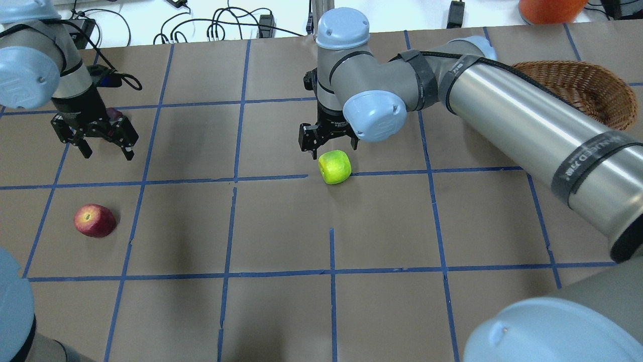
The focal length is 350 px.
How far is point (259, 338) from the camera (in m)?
0.738
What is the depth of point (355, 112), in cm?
46.4
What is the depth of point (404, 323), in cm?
73.6
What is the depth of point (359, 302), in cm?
75.3
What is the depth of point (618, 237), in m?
0.273
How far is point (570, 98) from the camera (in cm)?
91.5
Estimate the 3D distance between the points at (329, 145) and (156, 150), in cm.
46.7
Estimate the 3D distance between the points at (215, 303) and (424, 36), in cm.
92.8
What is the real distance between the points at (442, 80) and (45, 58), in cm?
54.0
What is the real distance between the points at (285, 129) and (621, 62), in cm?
96.2
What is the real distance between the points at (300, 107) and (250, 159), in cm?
20.4
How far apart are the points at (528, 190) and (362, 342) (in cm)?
52.5
